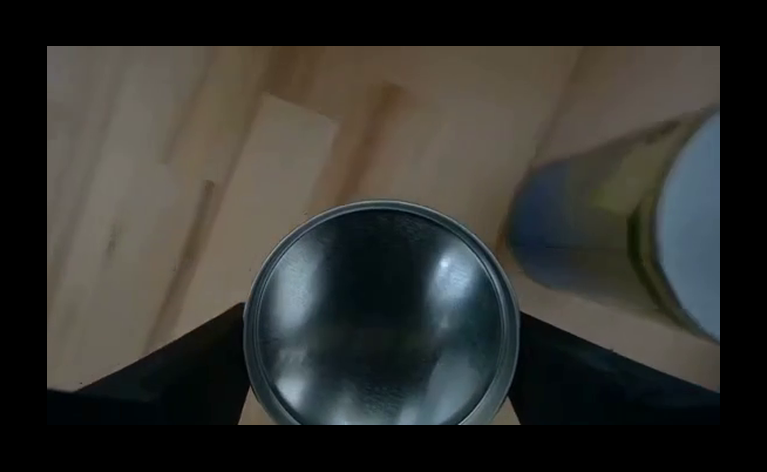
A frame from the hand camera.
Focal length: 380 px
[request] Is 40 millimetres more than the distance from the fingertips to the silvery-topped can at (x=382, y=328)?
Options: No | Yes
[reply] Yes
